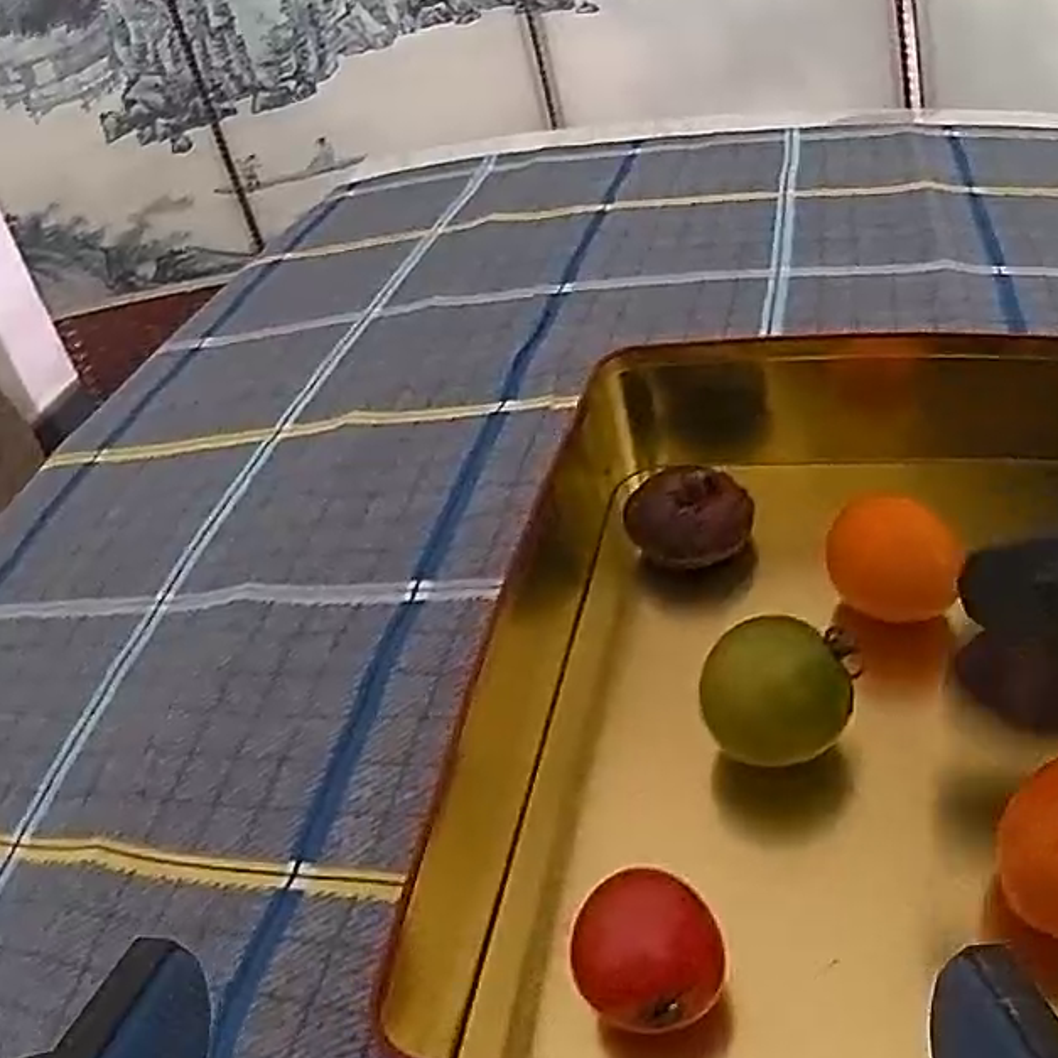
Reading the picture as a north-up map, is the dark fruit at x=687, y=518 further south than the red tomato at x=648, y=959?

no

For the dark fruit at x=687, y=518 and the red tomato at x=648, y=959 to be equally far from the camera by moving only the dark fruit at x=687, y=518, should the dark fruit at x=687, y=518 go toward the camera or away from the camera?

toward the camera

Pulling the green tomato at x=771, y=677 toward the side edge of the photo it's closest to: right or left?

right

If someone blew on the green tomato at x=771, y=677 from the side facing the middle of the photo, which way would it drift in the image, right or left?

right

In a nearest-first ordering of the dark fruit at x=687, y=518 and the red tomato at x=648, y=959 by distance from the camera, would placing the red tomato at x=648, y=959 second be wrong or correct?

wrong

